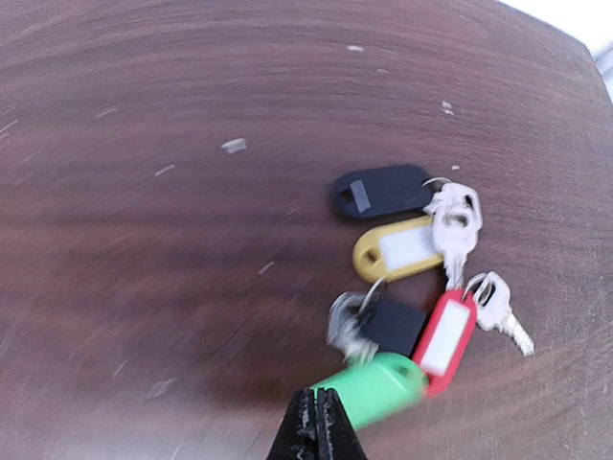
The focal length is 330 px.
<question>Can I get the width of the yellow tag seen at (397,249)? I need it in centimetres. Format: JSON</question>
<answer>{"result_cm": 2.4}</answer>
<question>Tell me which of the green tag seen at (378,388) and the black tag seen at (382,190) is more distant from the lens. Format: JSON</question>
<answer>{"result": "black tag"}</answer>
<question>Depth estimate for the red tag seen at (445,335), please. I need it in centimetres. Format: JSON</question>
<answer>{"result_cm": 13.1}</answer>
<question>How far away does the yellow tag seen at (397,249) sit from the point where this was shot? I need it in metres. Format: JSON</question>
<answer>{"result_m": 0.141}</answer>
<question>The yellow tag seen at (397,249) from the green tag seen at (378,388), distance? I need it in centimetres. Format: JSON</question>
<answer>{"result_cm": 6.1}</answer>
